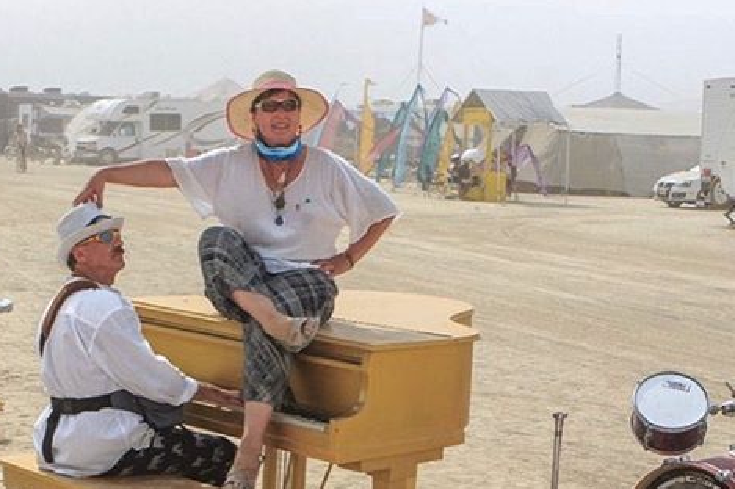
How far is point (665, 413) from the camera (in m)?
4.746
